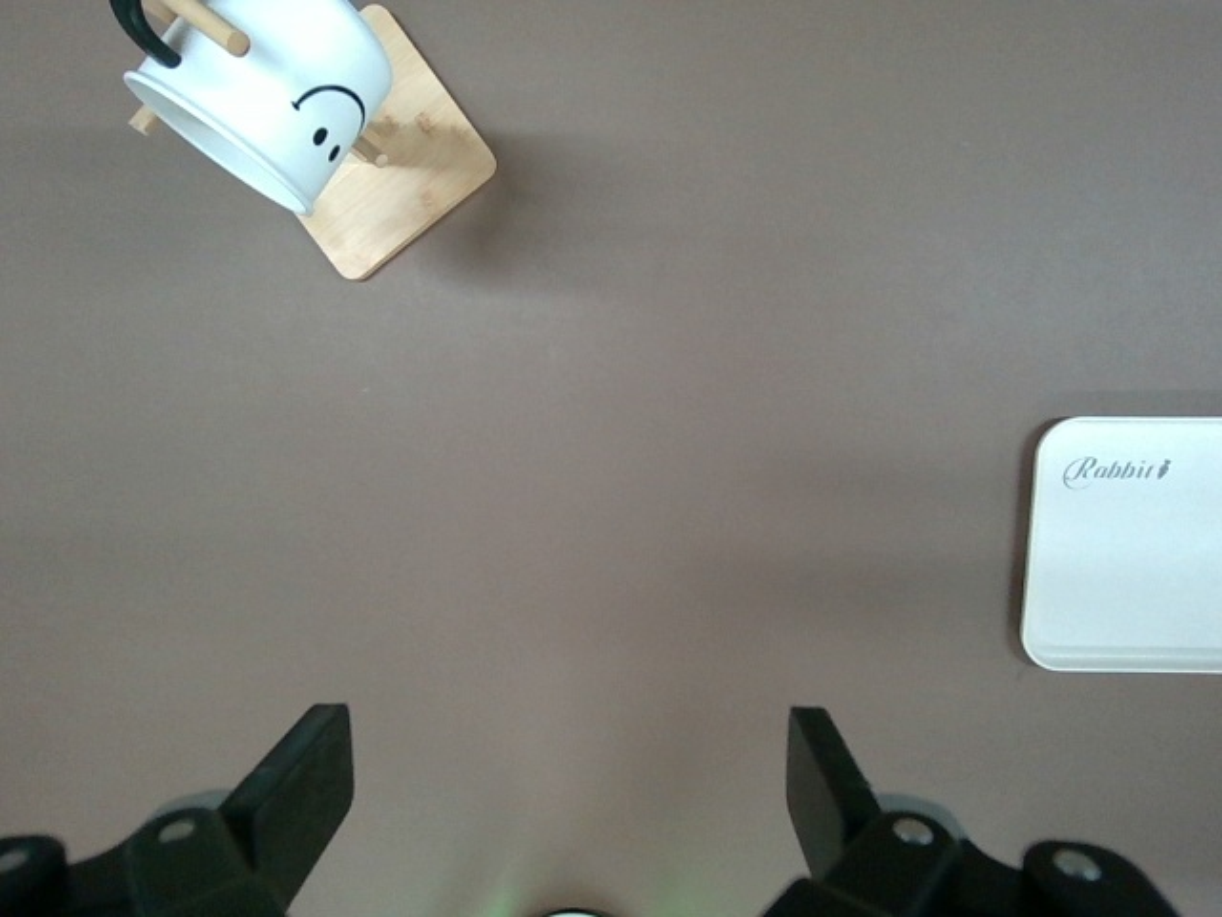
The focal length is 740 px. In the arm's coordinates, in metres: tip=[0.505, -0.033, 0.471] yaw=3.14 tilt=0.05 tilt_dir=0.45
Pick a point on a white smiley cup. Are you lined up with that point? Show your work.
White smiley cup: at (277, 113)
Going straight down, the gripper lands at: (629, 477)
Error right in the image ~ -0.149 m
Error up in the image ~ 0.207 m
Image right, in the arm's axes = (cos(yaw), sin(yaw)) = (cos(3.14), sin(3.14)) = (-1.000, 0.002)
Image up, in the arm's axes = (-sin(yaw), cos(yaw)) = (-0.002, -1.000)
Move = error right * image right + error up * image up = -0.149 * (-1.000, 0.002) + 0.207 * (-0.002, -1.000) = (0.149, -0.207) m
Goal = tip + move = (0.505, -0.033) + (0.149, -0.207) = (0.654, -0.240) m
Length of the move = sqrt(0.149**2 + (-0.207)**2) = 0.255 m
Lined up (within 0.02 m)? 0.255 >= 0.02, so no
